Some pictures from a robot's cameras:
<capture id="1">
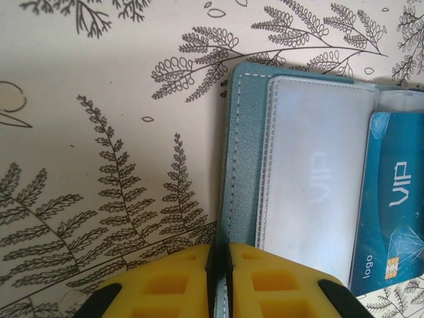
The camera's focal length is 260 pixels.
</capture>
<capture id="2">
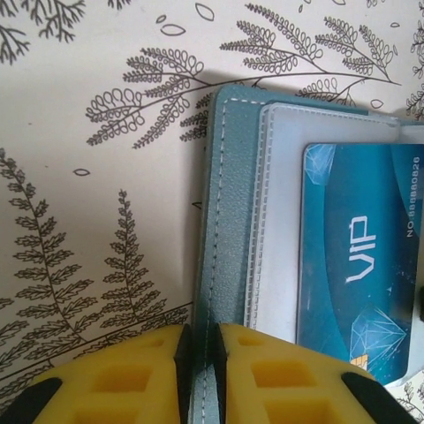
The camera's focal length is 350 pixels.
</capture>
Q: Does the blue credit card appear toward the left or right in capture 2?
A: Right
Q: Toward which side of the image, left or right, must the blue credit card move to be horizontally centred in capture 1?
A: Left
